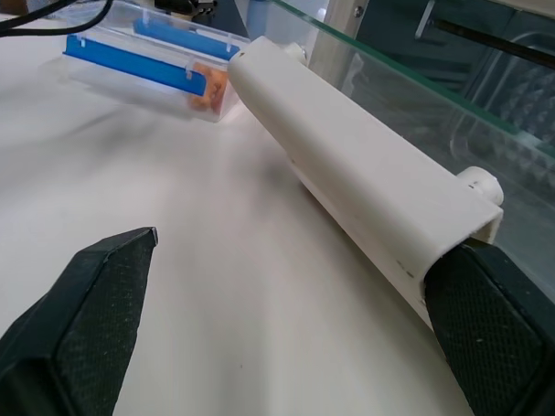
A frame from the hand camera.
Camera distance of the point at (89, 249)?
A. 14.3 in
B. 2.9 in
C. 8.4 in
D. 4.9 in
B
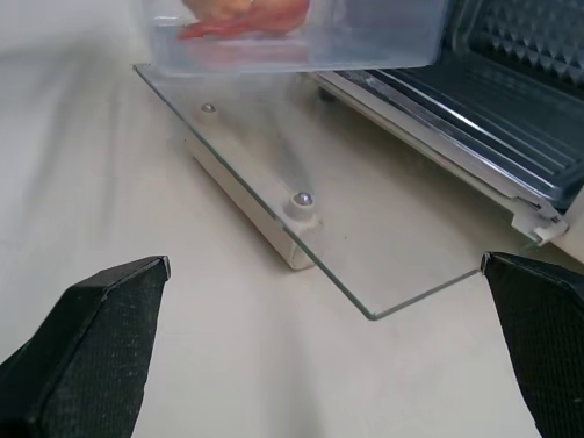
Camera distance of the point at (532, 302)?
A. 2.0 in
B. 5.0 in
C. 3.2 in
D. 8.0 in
C
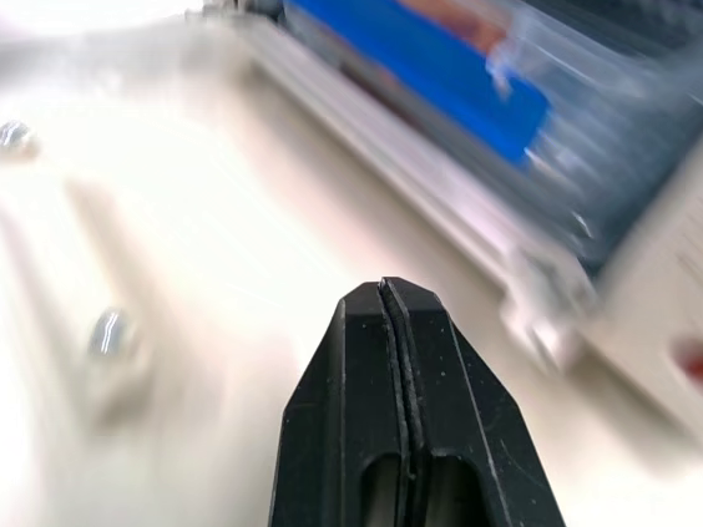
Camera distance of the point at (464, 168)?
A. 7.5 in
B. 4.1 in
A
